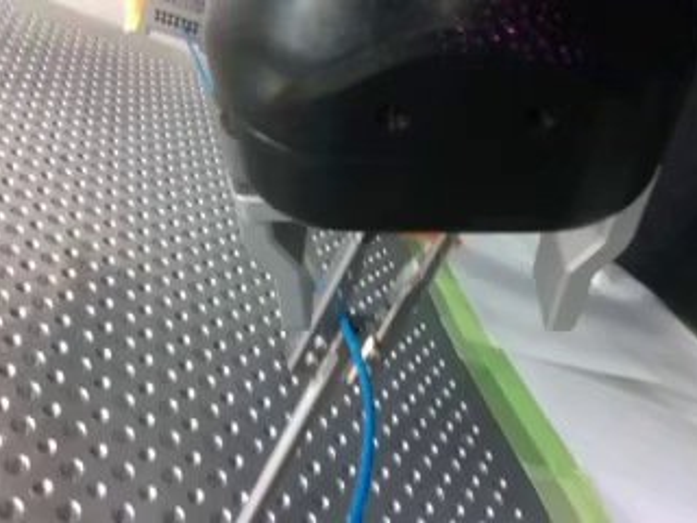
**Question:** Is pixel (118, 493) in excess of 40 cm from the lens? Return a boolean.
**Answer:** false

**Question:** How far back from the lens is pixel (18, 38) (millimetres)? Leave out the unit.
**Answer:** 603

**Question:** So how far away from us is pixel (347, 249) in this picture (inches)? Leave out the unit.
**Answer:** 7.4

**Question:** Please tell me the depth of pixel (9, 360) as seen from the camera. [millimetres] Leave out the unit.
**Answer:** 303

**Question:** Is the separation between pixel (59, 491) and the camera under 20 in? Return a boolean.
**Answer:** true

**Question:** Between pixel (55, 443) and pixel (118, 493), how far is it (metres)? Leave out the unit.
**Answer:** 0.034

